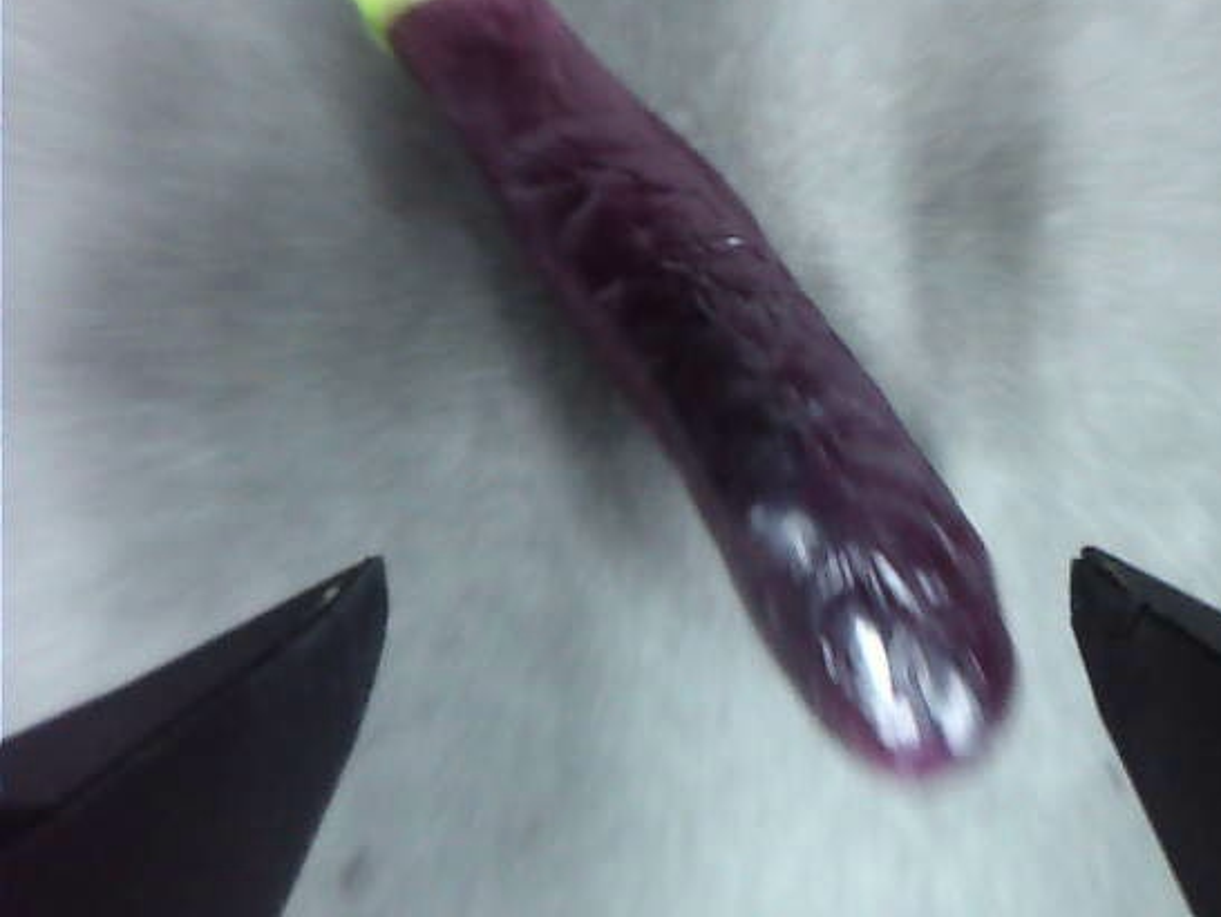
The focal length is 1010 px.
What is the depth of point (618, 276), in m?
0.165
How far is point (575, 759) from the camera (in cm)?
19.1
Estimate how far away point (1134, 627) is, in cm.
11.5
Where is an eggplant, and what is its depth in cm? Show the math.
Location: (694, 347)
Opposite edges: (589, 338), (760, 226)
Apparent size = √((760 − 589)² + (338 − 226)²) = 204 px
Actual size ≈ 3.6 cm
Distance from the camera = focal length × actual size / apparent size = 1010 × 3.6 / 204 = 17.8 cm
